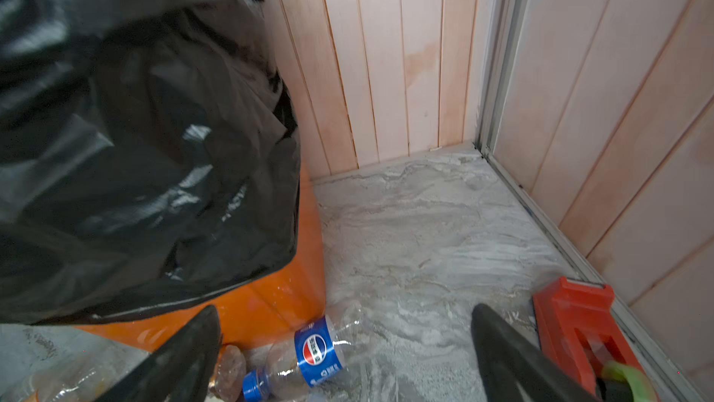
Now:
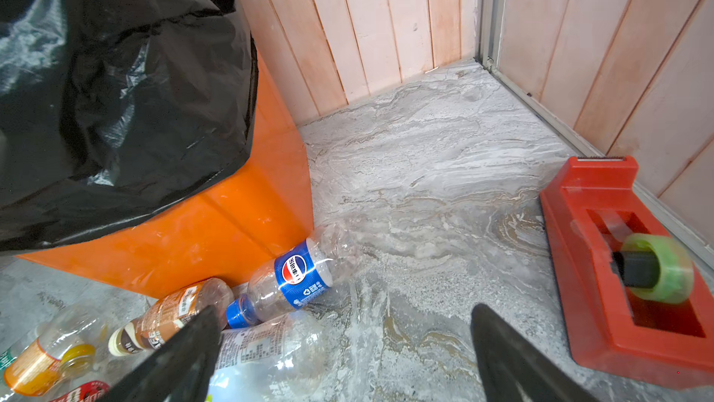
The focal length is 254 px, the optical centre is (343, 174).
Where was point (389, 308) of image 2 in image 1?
[397, 395]
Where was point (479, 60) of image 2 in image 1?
[478, 147]
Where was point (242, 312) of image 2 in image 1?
[258, 385]
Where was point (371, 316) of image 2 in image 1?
[380, 400]
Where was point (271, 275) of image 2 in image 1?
[292, 352]
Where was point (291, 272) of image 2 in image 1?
[311, 352]
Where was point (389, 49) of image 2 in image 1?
[401, 128]
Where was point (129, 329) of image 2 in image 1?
hidden
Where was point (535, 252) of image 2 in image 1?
hidden
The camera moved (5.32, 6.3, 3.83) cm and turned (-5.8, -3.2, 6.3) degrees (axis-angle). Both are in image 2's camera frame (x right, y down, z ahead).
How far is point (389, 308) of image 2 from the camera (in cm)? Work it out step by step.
Match in image 1: (397, 395)
Lens distortion: small, but non-square pixels can throw off triangulation
Estimated depth ≈ 26.3 cm
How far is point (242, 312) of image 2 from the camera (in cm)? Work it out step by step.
Match in image 1: (258, 385)
Lens distortion: small, but non-square pixels can throw off triangulation
Estimated depth ≈ 27.1 cm
